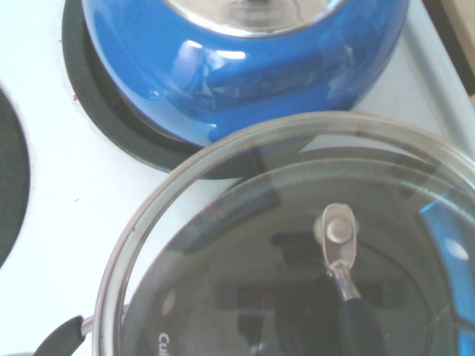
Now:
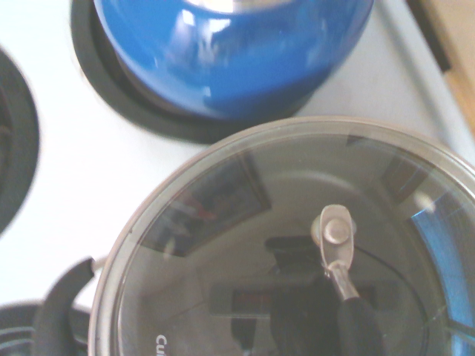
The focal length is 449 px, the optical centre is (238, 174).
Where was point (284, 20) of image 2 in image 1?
[304, 48]
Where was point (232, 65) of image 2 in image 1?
[243, 99]
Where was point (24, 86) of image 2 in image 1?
[12, 114]
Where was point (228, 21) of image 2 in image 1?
[241, 53]
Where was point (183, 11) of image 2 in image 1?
[188, 39]
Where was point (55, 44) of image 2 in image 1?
[46, 67]
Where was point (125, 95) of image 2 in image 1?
[123, 124]
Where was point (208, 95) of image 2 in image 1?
[215, 129]
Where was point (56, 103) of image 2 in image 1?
[47, 132]
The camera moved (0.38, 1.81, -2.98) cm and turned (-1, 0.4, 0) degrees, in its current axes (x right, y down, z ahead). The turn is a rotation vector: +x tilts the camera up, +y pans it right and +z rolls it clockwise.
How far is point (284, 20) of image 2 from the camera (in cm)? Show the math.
Same point in image 1: (304, 48)
Lens distortion: small
With the camera's turn undone = (304, 48) rotated by (1, -0.4, 0) degrees = (301, 40)
Disparity in y = 40 - 20 = 20 px
Pixels from centre = 40 - 174 = -134 px
Depth = (focal length * move down - pixels from centre * move ahead) / disparity = (449 * 1.81 - (-134) * (-2.98)) / 20 = (812.69 - 399.32) / 20 = 413.37 / 20 = 20.7 cm
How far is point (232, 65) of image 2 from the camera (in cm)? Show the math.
Same point in image 1: (243, 99)
Lens distortion: small
With the camera's turn undone = (243, 99) rotated by (1, -0.4, 0) degrees = (240, 91)
Disparity in y = 91 - 65 = 26 px
Pixels from centre = 91 - 174 = -83 px
Depth = (focal length * move down - pixels from centre * move ahead) / disparity = (449 * 1.81 - (-83) * (-2.98)) / 26 = (812.69 - 247.34) / 26 = 565.35 / 26 = 21.7 cm
